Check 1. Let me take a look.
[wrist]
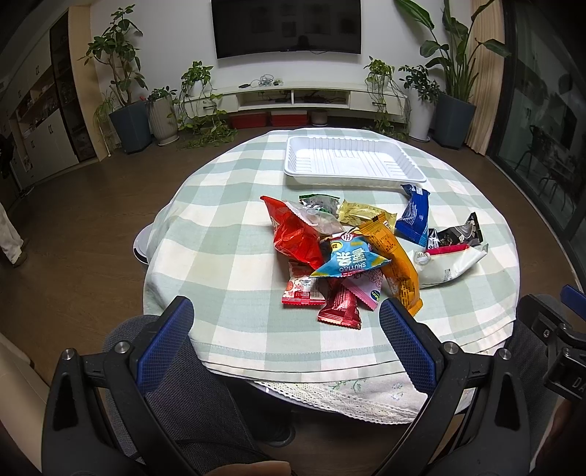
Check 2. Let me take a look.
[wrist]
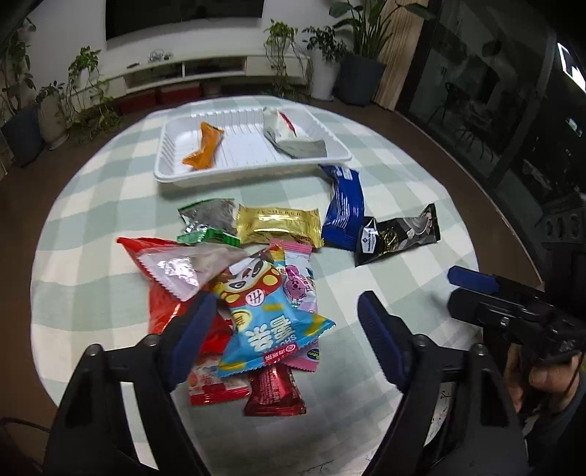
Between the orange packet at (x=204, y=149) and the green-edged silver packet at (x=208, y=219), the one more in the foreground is the green-edged silver packet.
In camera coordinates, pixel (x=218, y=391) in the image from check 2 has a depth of 5.2 inches.
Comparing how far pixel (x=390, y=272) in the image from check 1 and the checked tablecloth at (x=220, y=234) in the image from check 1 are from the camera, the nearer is pixel (x=390, y=272) in the image from check 1.
